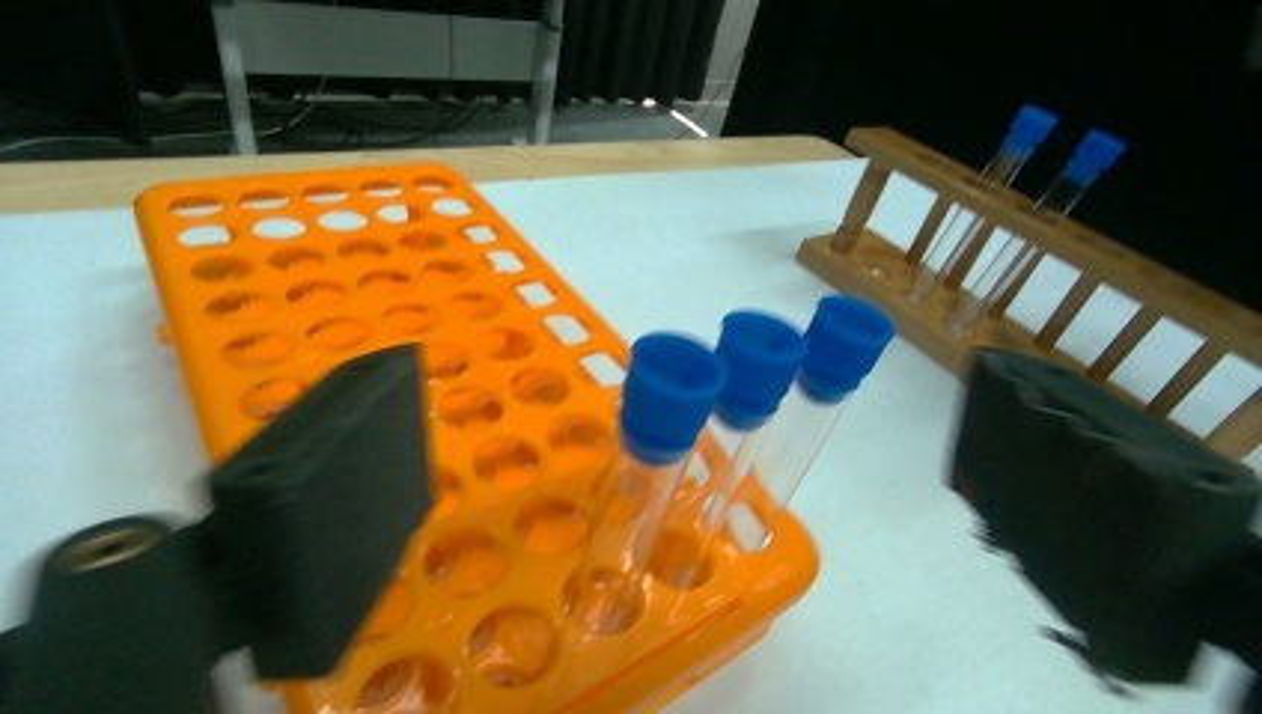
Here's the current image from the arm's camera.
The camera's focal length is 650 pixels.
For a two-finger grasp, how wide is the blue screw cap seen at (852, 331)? Approx. 1.5 cm.
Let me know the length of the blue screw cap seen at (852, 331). Approx. 2.2 cm.
